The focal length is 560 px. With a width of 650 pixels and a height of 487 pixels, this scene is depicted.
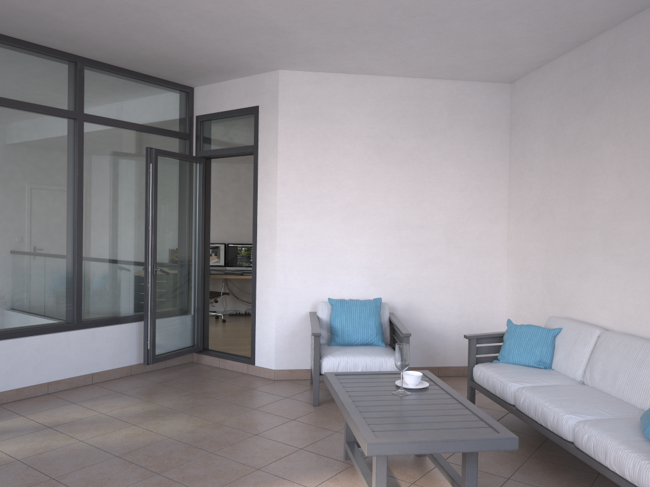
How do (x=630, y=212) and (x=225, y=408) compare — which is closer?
(x=630, y=212)

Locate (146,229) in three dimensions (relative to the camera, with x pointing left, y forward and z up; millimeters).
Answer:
(1646, 5205, 132)

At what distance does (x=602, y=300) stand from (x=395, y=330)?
5.65 feet

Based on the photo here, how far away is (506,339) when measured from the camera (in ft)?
14.4

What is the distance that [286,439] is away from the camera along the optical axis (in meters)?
3.77

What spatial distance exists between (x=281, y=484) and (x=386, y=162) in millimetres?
3218

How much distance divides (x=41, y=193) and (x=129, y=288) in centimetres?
120

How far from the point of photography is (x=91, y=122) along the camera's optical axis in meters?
5.04

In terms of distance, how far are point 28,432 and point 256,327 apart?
215 cm

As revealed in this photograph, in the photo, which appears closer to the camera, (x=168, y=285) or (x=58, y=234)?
(x=58, y=234)

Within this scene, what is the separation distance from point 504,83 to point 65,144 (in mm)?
4139

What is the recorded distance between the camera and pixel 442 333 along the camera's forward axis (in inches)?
217

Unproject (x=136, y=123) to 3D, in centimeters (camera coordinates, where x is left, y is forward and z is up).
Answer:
(181, 541, 116)

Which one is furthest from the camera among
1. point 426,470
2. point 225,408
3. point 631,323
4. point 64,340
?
point 64,340

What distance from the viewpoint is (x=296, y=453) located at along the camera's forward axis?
354 centimetres

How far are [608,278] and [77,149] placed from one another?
4.42 meters

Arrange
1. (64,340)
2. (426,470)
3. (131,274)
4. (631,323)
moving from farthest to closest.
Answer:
(131,274) > (64,340) > (631,323) > (426,470)

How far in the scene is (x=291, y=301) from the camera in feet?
17.3

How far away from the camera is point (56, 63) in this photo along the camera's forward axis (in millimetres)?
4771

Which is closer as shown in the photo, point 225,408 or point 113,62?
point 225,408

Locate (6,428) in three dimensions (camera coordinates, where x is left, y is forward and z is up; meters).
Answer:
(2.20, 3.89, -1.28)

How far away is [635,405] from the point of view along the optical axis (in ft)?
10.8

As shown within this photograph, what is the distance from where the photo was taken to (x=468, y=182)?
5.52 meters
